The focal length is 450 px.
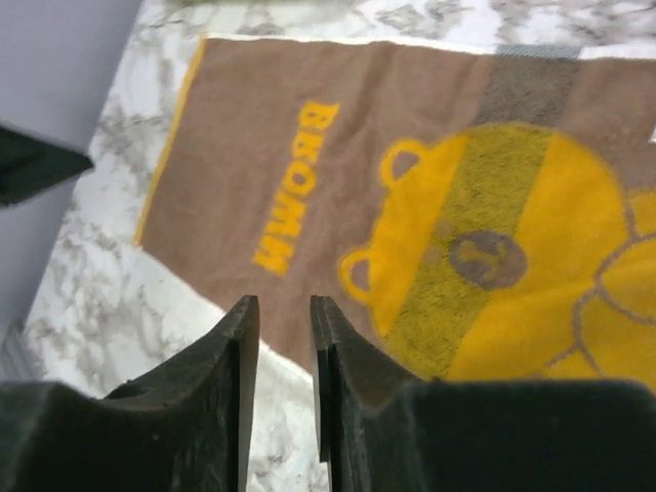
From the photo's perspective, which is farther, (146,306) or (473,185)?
(146,306)

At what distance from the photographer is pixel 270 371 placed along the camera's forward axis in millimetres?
347

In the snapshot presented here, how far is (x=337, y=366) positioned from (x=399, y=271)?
0.694ft

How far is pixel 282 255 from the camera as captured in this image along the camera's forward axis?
0.36 meters

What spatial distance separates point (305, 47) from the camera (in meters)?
0.38

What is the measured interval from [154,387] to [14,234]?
0.70 metres

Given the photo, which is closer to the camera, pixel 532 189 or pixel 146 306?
pixel 532 189

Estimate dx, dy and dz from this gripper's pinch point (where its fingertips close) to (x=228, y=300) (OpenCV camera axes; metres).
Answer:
(-0.074, 0.029, 0.239)

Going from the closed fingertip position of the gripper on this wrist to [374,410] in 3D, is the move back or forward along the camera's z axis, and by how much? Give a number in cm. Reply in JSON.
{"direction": "back", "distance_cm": 10.5}

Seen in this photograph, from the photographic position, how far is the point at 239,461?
108 millimetres

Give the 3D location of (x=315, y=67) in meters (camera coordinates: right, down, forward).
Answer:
(-0.011, -0.149, 0.370)

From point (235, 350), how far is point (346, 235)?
23.0cm

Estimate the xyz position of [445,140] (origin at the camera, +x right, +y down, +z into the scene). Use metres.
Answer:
(0.075, -0.068, 0.291)

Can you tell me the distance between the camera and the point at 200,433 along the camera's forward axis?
6.7cm

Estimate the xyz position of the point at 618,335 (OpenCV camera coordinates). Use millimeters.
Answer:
(140, 43, 220)

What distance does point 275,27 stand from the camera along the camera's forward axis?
409 millimetres

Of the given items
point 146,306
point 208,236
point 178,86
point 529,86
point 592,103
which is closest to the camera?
point 592,103

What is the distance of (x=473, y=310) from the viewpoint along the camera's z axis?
261 mm

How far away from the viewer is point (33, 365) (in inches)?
23.82

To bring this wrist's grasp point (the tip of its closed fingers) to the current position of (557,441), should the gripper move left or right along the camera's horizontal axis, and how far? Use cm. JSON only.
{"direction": "right", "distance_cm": 3.0}

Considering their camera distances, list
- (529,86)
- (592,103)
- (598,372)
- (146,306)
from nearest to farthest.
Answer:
(598,372), (592,103), (529,86), (146,306)

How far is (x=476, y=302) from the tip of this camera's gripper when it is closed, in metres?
0.15

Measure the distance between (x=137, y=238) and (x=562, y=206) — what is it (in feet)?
1.38

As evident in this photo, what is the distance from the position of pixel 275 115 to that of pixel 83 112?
39.0cm

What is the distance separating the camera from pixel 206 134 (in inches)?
17.52

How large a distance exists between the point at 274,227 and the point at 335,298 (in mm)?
88
